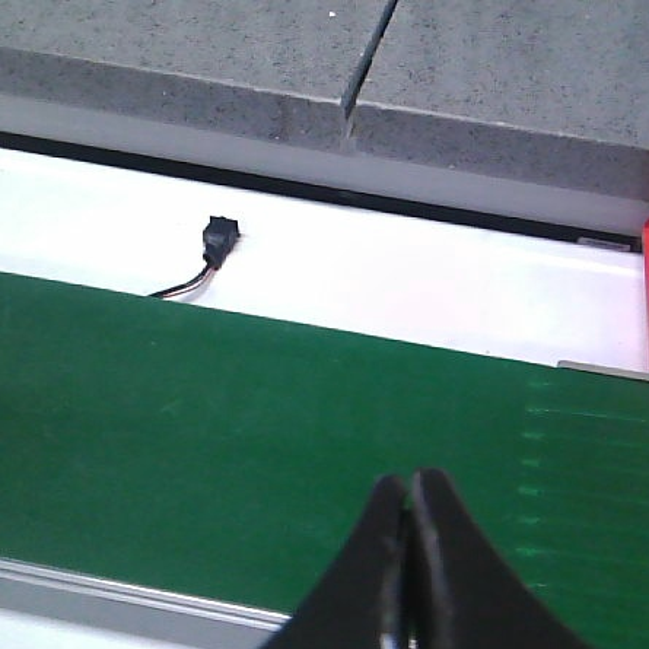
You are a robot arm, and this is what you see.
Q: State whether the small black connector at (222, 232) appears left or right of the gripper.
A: left
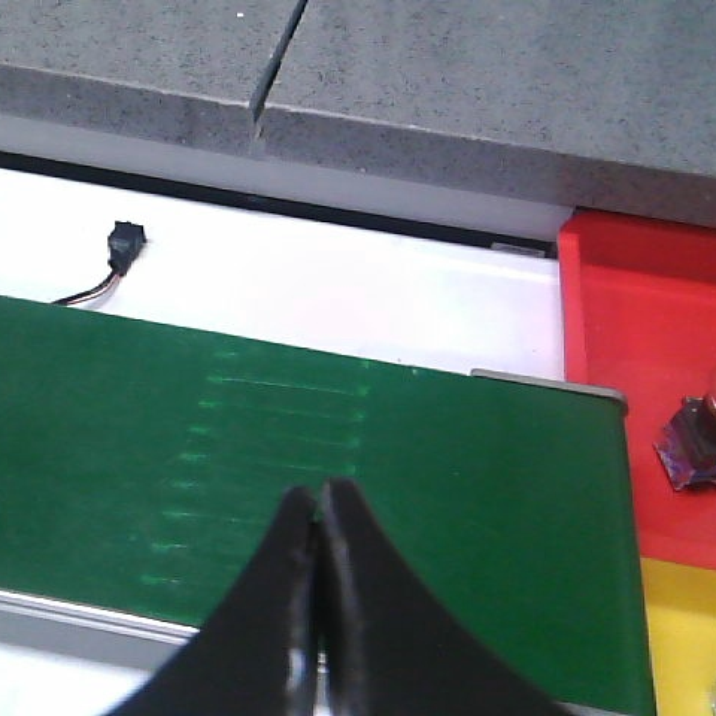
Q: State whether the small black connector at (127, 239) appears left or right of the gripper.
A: left
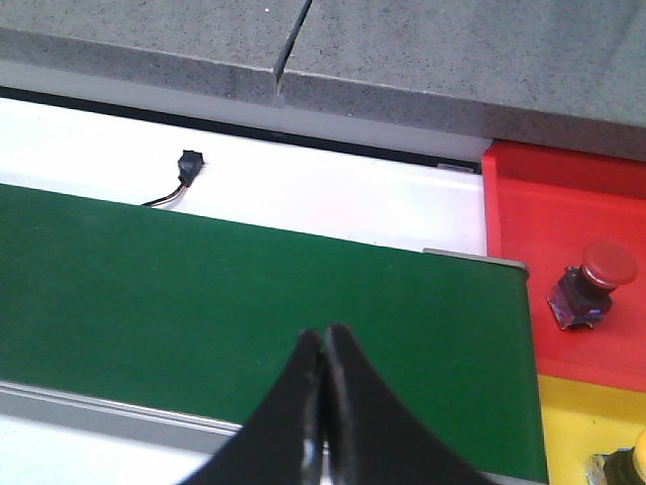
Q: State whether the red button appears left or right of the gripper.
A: right
